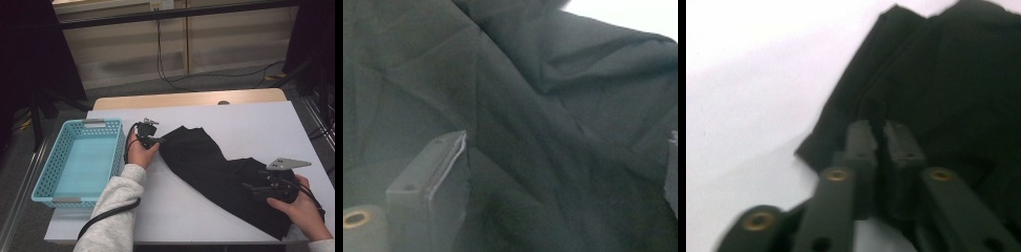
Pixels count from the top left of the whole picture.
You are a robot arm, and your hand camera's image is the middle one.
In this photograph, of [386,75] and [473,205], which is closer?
[473,205]

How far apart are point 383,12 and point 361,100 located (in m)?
0.060

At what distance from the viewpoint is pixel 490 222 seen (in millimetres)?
117

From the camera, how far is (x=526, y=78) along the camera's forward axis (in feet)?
0.486

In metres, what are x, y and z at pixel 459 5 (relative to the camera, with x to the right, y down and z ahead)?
(-0.028, -0.068, 0.185)

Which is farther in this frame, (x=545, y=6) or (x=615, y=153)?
(x=545, y=6)

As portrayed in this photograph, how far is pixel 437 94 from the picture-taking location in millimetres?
158

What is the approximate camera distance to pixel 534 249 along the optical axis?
0.103 m

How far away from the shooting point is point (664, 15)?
0.573ft

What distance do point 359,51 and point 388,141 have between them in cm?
6.1

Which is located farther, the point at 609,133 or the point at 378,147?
the point at 378,147

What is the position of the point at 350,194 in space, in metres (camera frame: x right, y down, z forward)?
(-0.066, 0.028, 0.138)

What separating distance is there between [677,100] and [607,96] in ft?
0.093

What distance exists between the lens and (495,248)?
110mm

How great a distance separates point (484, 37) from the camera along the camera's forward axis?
16.7cm

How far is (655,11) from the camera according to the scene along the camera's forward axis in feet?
0.582

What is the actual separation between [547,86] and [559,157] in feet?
0.117
